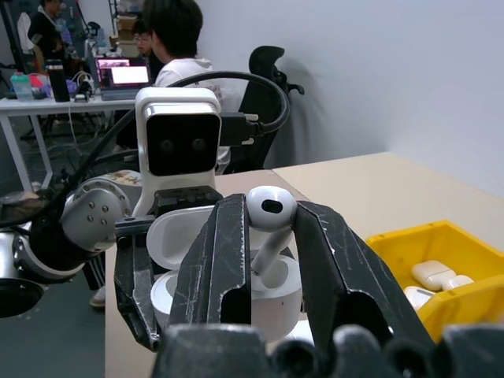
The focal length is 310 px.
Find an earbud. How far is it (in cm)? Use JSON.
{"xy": [272, 206], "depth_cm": 9.8}
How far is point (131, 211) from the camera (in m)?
0.25
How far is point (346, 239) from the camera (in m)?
0.07
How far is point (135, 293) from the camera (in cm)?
12.4
